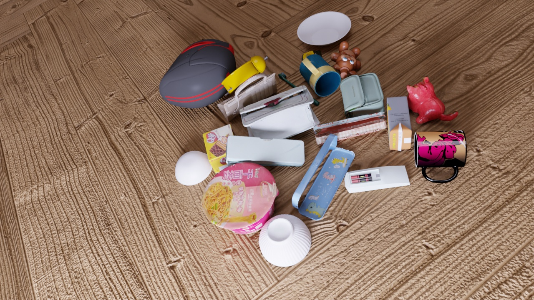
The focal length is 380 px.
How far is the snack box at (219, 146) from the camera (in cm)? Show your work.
Edges: (218, 128), (217, 172)
Physical size ≈ 12.1 cm
Size in the image = √((218 − 217)² + (172 − 128)²) = 44 px
Distance = focal length × physical size ÷ size in the image = 380 × 12.1 ÷ 44 = 104.5 cm
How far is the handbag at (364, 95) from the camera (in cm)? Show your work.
Edges: (355, 74), (362, 115)
Physical size ≈ 11.1 cm
Size in the image = √((362 − 355)² + (115 − 74)²) = 42 px
Distance = focal length × physical size ÷ size in the image = 380 × 11.1 ÷ 42 = 100.4 cm
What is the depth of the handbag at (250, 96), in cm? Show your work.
Edges: (219, 109), (275, 75)
Physical size ≈ 18.1 cm
Size in the image = √((275 − 219)² + (109 − 75)²) = 66 px
Distance = focal length × physical size ÷ size in the image = 380 × 18.1 ÷ 66 = 104.2 cm
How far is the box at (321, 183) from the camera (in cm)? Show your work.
Edges: (336, 135), (295, 208)
Physical size ≈ 19.8 cm
Size in the image = √((336 − 295)² + (208 − 135)²) = 84 px
Distance = focal length × physical size ÷ size in the image = 380 × 19.8 ÷ 84 = 89.6 cm
